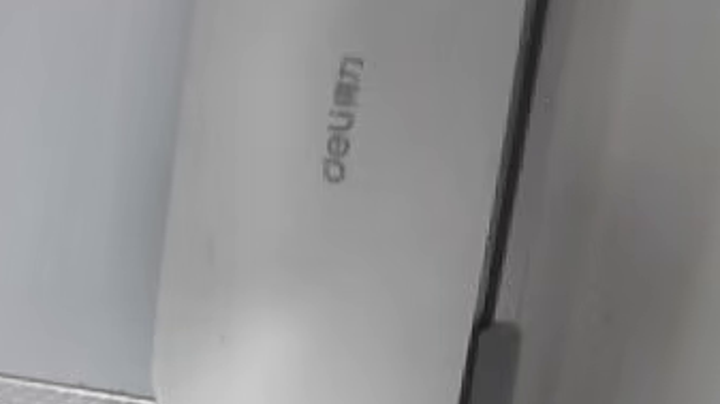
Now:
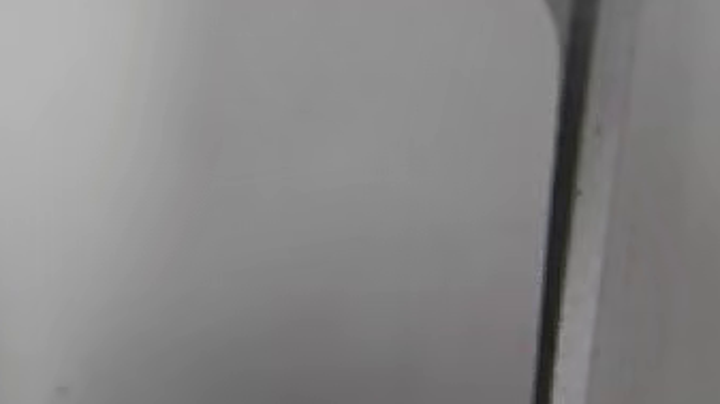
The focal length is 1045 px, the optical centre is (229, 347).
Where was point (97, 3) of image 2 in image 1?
out of view
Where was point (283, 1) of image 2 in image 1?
out of view
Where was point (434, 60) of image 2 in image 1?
out of view
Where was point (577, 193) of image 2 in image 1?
out of view
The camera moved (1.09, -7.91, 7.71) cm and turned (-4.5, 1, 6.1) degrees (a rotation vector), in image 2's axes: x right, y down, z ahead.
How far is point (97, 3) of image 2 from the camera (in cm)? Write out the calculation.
Match in image 1: out of view, so can't triangulate
Depth ~ 10.6 cm
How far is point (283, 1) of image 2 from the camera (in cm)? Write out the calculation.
Match in image 1: out of view, so can't triangulate
Depth ~ 10.5 cm
